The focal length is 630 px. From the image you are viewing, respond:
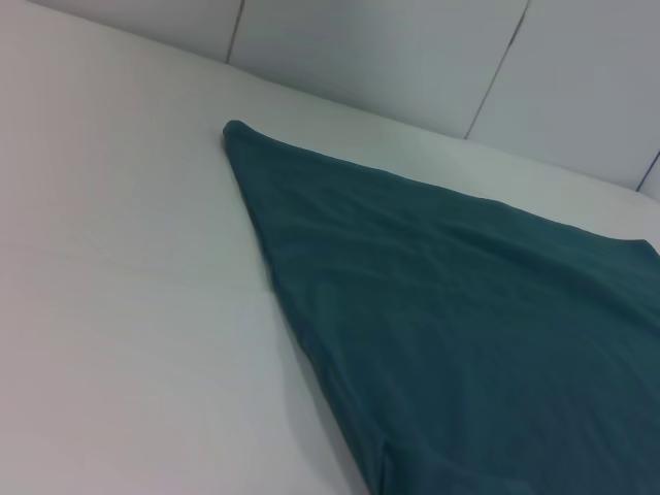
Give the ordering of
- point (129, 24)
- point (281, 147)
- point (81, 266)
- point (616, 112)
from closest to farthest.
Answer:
1. point (81, 266)
2. point (281, 147)
3. point (129, 24)
4. point (616, 112)

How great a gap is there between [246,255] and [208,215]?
0.051 metres

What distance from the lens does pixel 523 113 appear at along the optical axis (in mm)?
1001

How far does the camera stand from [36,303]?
0.930 feet

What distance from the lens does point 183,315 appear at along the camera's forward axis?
1.031 feet

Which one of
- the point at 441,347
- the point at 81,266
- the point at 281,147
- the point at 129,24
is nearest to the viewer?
the point at 81,266

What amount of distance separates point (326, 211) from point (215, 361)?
23.2cm

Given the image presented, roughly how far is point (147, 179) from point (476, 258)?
275 millimetres

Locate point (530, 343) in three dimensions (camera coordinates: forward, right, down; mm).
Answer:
(423, 139, 62)

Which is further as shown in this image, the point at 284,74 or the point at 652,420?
the point at 284,74

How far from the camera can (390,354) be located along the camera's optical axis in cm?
34.7

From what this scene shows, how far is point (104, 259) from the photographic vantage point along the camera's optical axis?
334 mm

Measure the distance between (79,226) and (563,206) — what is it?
649mm

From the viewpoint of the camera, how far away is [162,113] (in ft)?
1.900

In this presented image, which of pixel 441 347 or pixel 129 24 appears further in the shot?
pixel 129 24

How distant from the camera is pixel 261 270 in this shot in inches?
15.07

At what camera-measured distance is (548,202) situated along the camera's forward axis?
2.673 feet

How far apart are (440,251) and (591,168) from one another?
2.254ft

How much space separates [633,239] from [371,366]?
0.547 m

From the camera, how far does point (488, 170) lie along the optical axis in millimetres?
862

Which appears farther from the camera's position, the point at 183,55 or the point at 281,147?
the point at 183,55

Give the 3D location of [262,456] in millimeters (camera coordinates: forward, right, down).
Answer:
(251, -24, 81)

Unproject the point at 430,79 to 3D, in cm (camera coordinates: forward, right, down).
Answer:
(93.8, 16.0, -25.6)
